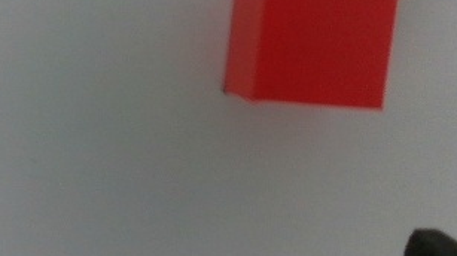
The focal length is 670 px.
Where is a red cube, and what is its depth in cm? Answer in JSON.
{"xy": [310, 36], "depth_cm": 24.0}
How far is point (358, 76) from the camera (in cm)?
24.4
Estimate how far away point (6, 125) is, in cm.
27.8
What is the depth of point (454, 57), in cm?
30.0
